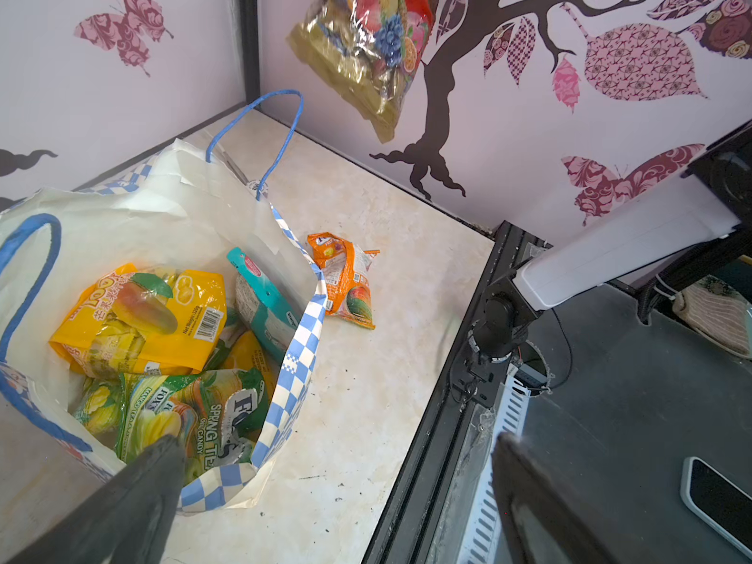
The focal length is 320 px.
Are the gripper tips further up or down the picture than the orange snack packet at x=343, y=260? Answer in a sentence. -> In the picture, the gripper tips appear further down.
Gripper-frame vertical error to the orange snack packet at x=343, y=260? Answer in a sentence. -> It's 12.5 centimetres down.
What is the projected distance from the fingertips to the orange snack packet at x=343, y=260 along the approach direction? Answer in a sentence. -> The orange snack packet at x=343, y=260 is 40.0 centimetres ahead.
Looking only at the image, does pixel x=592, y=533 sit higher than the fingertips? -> No.
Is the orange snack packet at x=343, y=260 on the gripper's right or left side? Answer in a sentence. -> That's right.
